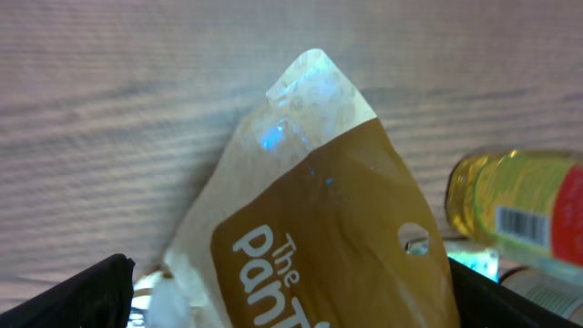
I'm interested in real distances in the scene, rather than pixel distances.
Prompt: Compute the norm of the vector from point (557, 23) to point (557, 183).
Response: Roughly 153mm

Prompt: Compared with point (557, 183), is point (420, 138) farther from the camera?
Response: Yes

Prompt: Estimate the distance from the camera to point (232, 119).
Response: Roughly 194mm

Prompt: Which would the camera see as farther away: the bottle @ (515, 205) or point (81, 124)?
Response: Point (81, 124)

